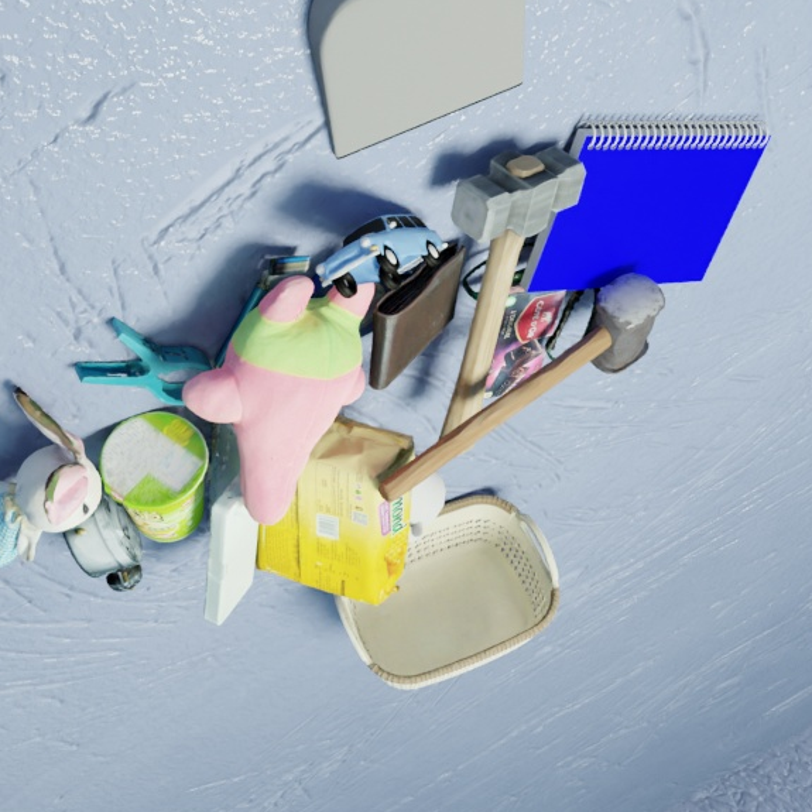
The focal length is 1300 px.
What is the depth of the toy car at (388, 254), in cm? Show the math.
Opposite edges: (325, 287), (412, 215)
True size ≈ 9.3 cm
Apparent size = √((412 − 325)² + (287 − 215)²) = 113 px
Depth = focal length × true size / apparent size = 1300 × 9.3 / 113 = 107.0 cm
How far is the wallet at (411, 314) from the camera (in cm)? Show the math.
Opposite edges: (460, 240), (371, 387)
True size ≈ 15.4 cm
Apparent size = √((460 − 371)² + (387 − 240)²) = 172 px
Depth = focal length × true size / apparent size = 1300 × 15.4 / 172 = 116.4 cm
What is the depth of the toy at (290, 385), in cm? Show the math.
Opposite edges: (373, 284), (241, 492)
True size ≈ 21.2 cm
Apparent size = √((373 − 241)² + (492 − 284)²) = 246 px
Depth = focal length × true size / apparent size = 1300 × 21.2 / 246 = 112.0 cm
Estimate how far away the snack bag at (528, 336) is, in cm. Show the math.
Opposite edges: (524, 291), (494, 398)
True size ≈ 11.1 cm
Apparent size = √((524 − 494)² + (398 − 291)²) = 111 px
Depth = focal length × true size / apparent size = 1300 × 11.1 / 111 = 130.0 cm
